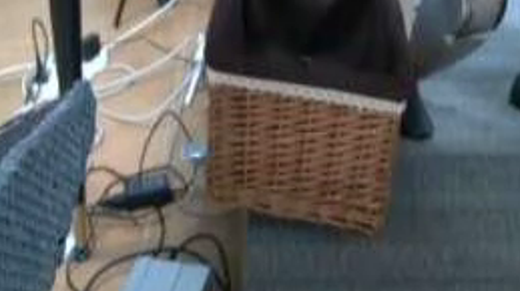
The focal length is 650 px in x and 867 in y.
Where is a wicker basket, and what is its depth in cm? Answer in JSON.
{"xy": [300, 151], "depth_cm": 99.3}
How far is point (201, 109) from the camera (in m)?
1.553
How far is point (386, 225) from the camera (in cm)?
104.9
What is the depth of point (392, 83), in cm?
95.8
